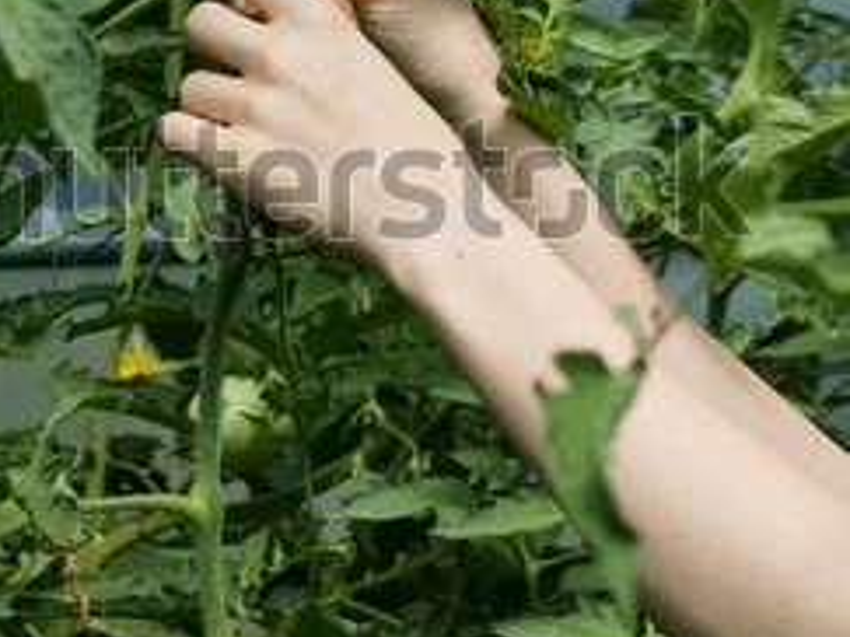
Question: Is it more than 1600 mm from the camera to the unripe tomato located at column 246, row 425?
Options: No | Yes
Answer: Yes

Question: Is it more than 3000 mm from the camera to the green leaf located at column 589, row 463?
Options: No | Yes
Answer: No

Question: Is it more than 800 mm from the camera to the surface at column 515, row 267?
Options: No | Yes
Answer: Yes

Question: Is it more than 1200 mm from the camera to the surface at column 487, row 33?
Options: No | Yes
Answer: Yes

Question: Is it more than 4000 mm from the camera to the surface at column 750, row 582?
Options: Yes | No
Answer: No

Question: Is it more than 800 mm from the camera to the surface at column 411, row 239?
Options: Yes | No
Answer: Yes

